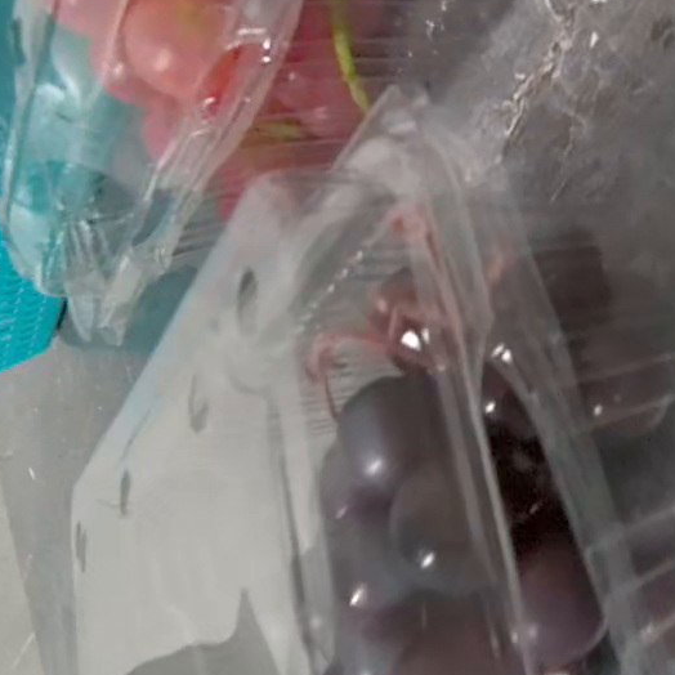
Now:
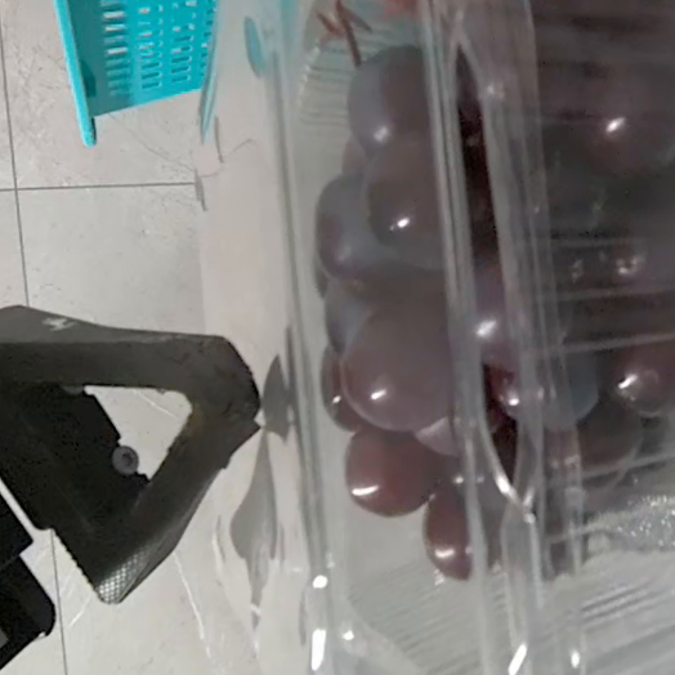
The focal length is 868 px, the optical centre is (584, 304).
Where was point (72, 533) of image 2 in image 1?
moved
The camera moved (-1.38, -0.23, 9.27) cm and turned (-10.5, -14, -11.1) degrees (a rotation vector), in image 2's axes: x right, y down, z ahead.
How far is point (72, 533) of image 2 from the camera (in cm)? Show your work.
Match in image 1: it moved, so can't triangulate
Depth ≈ 19.3 cm
